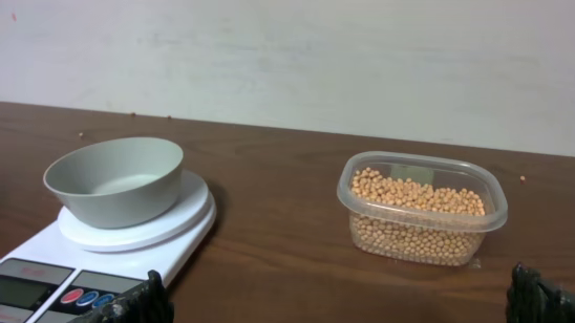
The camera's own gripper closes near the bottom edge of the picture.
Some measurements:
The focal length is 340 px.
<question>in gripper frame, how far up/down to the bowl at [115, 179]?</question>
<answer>7.6 cm down</answer>
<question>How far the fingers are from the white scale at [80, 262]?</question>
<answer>30.1 cm</answer>
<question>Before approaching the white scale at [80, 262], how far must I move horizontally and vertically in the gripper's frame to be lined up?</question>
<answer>22.3 cm to the left / 11.3 cm down</answer>
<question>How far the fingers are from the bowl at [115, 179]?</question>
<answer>36.6 cm</answer>
